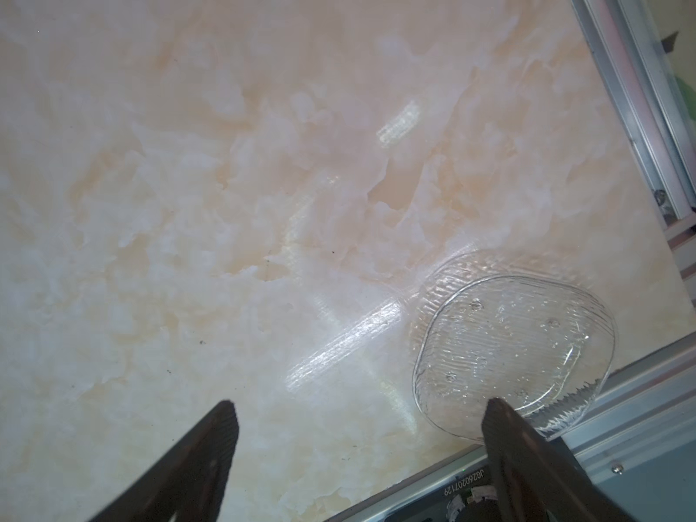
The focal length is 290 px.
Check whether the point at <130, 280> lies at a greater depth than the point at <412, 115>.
yep
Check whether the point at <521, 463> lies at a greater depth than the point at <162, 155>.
nope
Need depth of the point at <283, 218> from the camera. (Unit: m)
0.213 m
